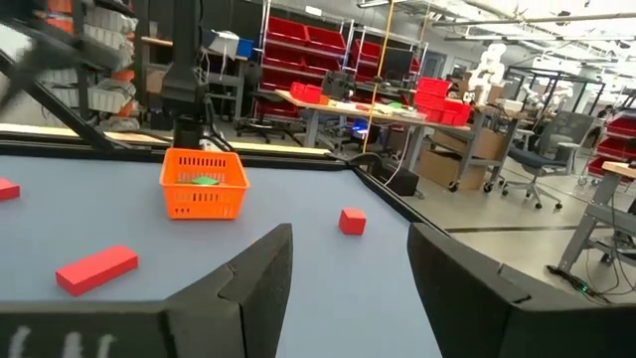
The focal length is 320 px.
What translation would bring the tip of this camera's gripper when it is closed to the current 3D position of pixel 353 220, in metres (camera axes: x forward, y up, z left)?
(0.363, -0.041, -0.039)

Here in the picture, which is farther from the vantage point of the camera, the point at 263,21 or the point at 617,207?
the point at 263,21

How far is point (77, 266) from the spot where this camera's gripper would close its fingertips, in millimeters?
307

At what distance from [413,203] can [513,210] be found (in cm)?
107.0

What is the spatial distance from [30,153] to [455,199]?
3080 millimetres

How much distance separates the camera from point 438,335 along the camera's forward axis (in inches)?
3.32

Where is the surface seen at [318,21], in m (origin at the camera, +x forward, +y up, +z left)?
(3.660, 1.808, 0.011)

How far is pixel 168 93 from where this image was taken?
1.842ft

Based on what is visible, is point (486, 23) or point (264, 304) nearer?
point (264, 304)

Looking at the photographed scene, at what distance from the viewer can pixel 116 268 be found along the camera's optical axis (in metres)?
0.31

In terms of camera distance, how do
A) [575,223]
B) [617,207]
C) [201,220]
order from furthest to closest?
[575,223], [617,207], [201,220]

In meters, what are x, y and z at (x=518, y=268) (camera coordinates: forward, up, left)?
(2.037, -0.567, -1.273)

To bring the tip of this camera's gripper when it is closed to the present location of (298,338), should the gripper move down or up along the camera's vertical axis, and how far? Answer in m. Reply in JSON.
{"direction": "down", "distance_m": 0.124}

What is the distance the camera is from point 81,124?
540 mm

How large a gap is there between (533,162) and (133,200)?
365.1 centimetres

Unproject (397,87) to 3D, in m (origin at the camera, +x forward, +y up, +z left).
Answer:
(3.304, 0.952, -0.800)

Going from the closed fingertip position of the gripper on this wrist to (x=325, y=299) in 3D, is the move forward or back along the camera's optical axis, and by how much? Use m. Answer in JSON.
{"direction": "forward", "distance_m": 0.232}

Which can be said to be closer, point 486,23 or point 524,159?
point 524,159

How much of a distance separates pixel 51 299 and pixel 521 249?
8.762 feet

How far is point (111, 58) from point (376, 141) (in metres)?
3.57

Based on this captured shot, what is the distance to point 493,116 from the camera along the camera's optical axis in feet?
10.08

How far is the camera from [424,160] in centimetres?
347.2

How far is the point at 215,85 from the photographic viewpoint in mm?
3500

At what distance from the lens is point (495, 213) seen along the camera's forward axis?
2.89 meters

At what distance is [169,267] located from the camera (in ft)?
1.12

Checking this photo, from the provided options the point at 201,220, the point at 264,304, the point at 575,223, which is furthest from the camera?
the point at 575,223
